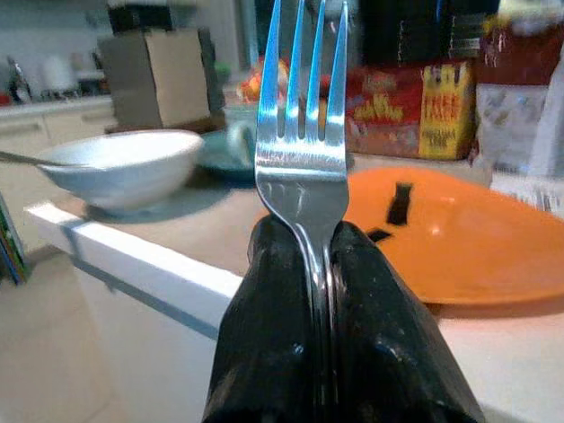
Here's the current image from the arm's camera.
the fork @ (x=303, y=166) to the spot at (x=162, y=250) dist: 21.6 cm.
the spot at (x=307, y=228) observed depth: 9.0 cm.
viewer distance to the fork @ (x=303, y=166): 11.0 cm.
depth at the spot at (x=162, y=250): 29.4 cm.
sensor-to-spot at (x=468, y=333) distance: 18.5 cm.
depth reading for the spot at (x=439, y=98): 44.0 cm.
the spot at (x=233, y=132) → the spot at (x=307, y=228) length: 33.0 cm.
foreground pick, the spot at (x=233, y=132) vs the spot at (x=320, y=312): The spot at (x=320, y=312).
